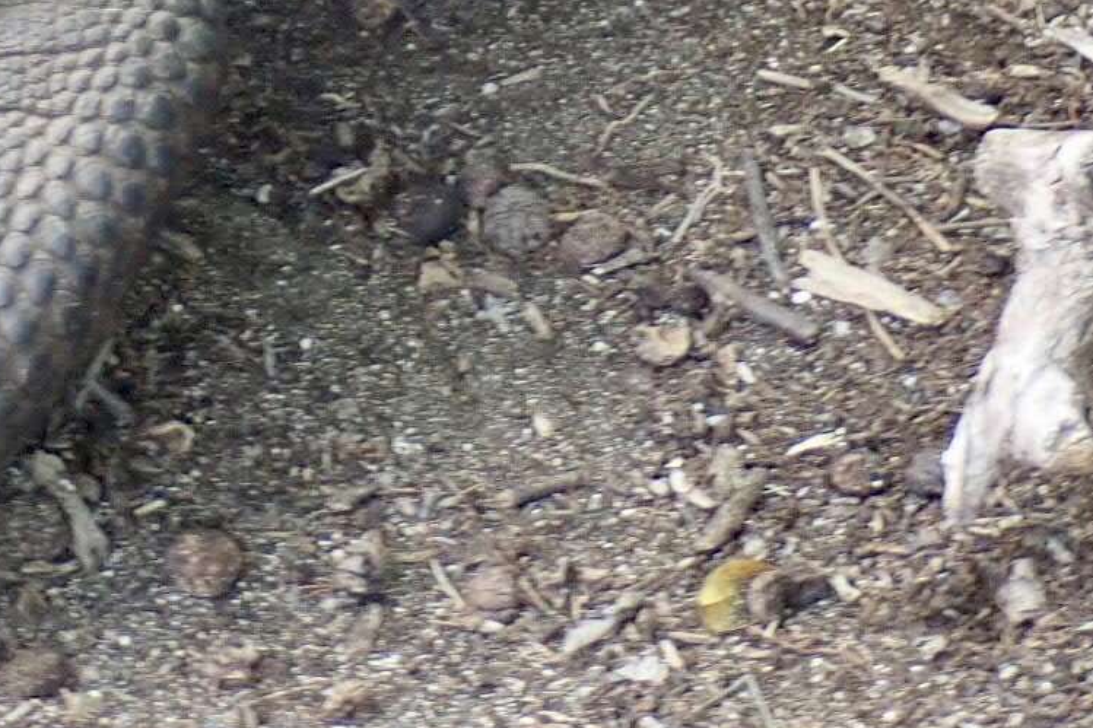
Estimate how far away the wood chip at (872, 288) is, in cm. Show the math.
Edges: (799, 269), (948, 313)
True size ~ 16.6 cm
Size in the image = sqrt((948 - 799)**2 + (313 - 269)**2) = 155 px
Focal length ~ 3070 px
Depth = focal length * true size / size in the image = 3070 * 16.6 / 155 = 328.8 cm
